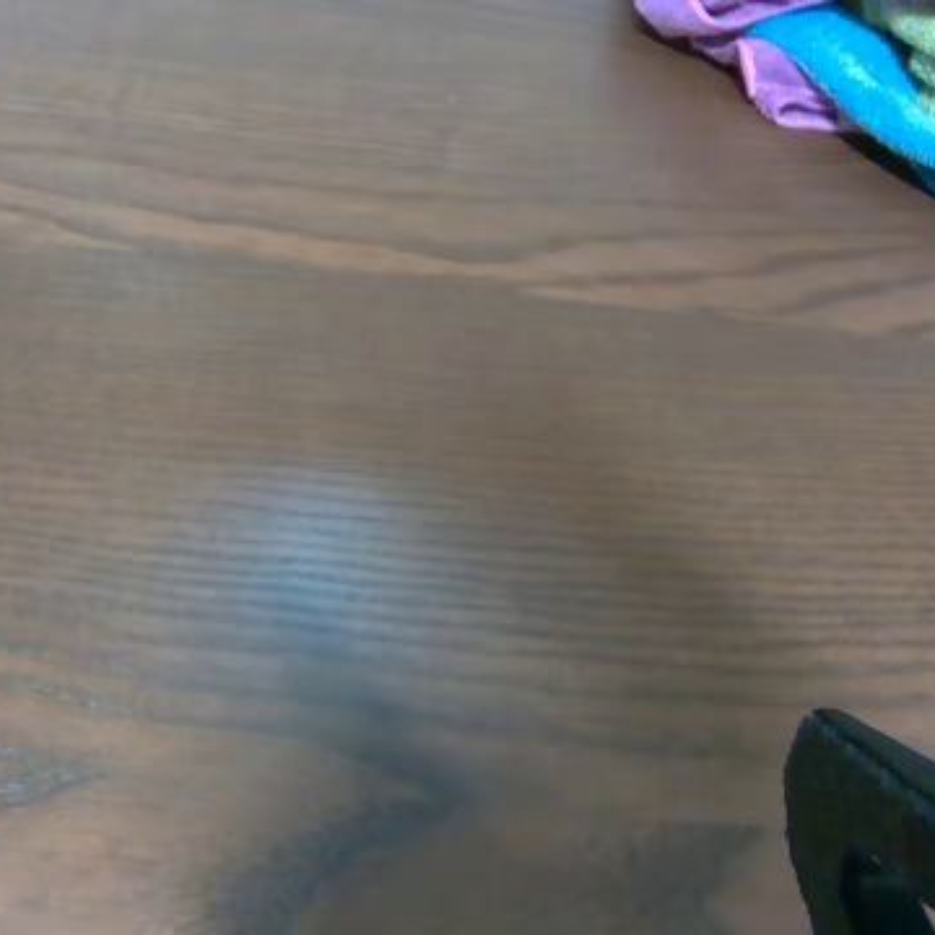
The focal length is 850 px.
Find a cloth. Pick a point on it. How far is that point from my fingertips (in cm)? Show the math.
Where the fingertips would meet: at (372, 773), depth: about 9.5 cm
Cloth: at (845, 55), depth: about 37.1 cm
Forward = object depth - fingertip depth = 37.1 - 9.5 = 27.6 cm
Right of the fingertips: about 21.0 cm
Down from the fingertips: about -21.6 cm
Straight-line distance = sqrt(forward^2 + right^2 + down^2) = sqrt(27.6^2 + 21.0^2 + (-21.6)^2) = 40.9 cm
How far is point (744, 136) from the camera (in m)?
0.386
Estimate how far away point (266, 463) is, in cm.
25.3
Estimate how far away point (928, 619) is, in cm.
24.3
